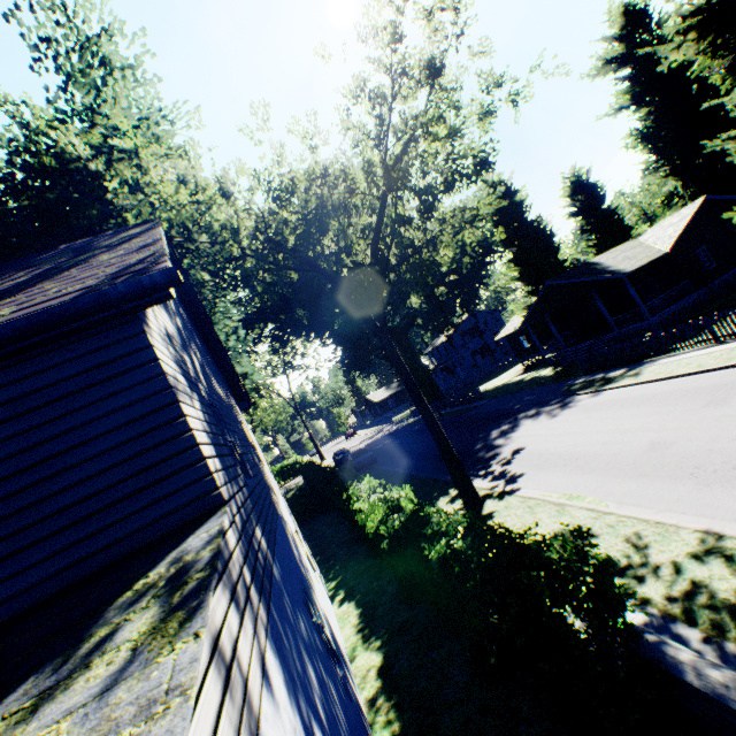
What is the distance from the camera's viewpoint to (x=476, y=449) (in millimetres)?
19438

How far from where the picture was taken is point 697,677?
3664 mm

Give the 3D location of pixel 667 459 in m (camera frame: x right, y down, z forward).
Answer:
(7.56, 2.31, 9.28)

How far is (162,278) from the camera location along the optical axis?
3.68 m

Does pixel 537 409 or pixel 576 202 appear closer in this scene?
pixel 537 409

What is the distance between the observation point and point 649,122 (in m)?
30.4

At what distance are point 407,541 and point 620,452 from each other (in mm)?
7722

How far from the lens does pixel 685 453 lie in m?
9.11

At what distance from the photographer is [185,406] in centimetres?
405

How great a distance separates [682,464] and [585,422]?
245 inches

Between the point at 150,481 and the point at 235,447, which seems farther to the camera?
the point at 235,447

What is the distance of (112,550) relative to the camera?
347cm

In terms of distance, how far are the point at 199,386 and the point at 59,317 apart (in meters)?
2.54

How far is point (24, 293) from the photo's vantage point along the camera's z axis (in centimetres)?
457

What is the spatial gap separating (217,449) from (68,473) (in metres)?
1.53

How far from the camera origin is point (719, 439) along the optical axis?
8953 millimetres

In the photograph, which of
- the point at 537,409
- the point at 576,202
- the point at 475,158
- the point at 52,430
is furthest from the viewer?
the point at 576,202

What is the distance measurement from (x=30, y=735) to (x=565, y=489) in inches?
453

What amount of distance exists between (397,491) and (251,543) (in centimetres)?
719

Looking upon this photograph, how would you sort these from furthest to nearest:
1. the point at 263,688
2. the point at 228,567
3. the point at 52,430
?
1. the point at 52,430
2. the point at 228,567
3. the point at 263,688

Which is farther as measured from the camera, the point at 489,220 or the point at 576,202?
the point at 576,202

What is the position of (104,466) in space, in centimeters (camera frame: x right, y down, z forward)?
(-258, 96, 360)

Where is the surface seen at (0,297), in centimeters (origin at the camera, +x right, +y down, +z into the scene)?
(-477, -92, 477)
